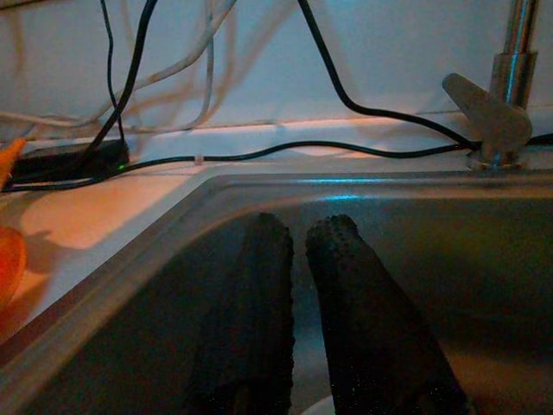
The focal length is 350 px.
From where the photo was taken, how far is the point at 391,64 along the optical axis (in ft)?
1.083

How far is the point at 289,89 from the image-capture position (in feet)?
1.206

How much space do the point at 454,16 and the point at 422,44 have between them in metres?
0.032

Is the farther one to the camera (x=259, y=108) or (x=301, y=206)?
(x=259, y=108)

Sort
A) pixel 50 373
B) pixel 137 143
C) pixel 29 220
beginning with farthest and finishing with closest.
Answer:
pixel 137 143 > pixel 29 220 > pixel 50 373

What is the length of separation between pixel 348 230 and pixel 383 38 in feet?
0.971

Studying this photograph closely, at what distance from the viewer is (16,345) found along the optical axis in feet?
0.537

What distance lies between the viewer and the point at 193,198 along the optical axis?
0.311 metres

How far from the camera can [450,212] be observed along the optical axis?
0.864 ft

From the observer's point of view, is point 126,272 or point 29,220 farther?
point 29,220

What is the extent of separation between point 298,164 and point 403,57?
0.143 metres

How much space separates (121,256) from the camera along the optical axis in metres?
0.230

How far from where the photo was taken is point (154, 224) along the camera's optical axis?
0.270m

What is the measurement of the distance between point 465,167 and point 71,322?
312 millimetres

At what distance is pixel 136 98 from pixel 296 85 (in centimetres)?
20.3

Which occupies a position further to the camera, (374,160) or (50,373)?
(374,160)

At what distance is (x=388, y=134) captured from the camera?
1.137 ft

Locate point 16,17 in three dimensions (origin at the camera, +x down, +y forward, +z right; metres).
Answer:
(-0.222, 0.415, -0.314)

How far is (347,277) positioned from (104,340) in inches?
6.34

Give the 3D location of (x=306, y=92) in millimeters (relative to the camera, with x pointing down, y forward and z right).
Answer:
(-116, 364, 33)

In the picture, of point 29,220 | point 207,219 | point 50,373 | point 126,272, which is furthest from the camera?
point 29,220

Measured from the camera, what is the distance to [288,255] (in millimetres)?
85

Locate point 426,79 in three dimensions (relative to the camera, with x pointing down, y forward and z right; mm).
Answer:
(-118, 327, 145)
